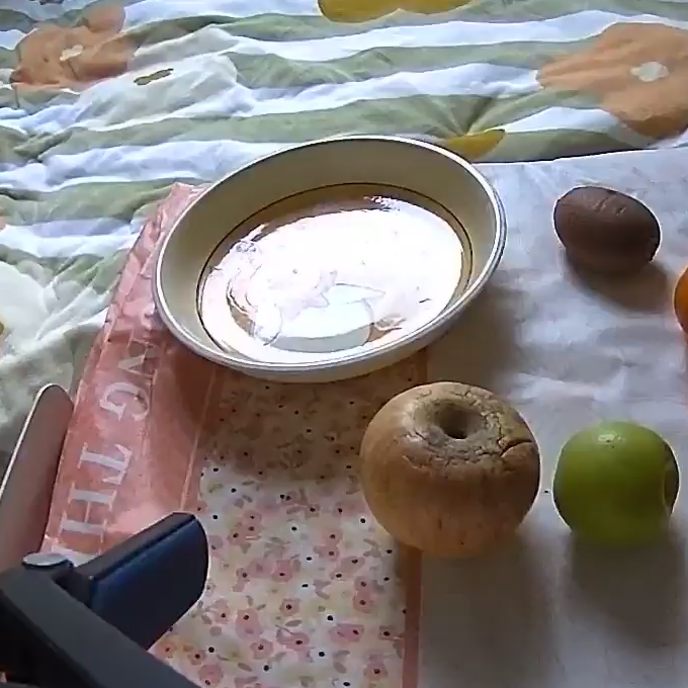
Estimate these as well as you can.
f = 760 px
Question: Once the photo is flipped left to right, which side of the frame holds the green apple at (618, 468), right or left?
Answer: left

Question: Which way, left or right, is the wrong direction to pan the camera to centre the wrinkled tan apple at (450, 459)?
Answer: left

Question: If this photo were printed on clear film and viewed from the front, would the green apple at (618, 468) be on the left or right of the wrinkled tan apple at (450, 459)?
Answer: right

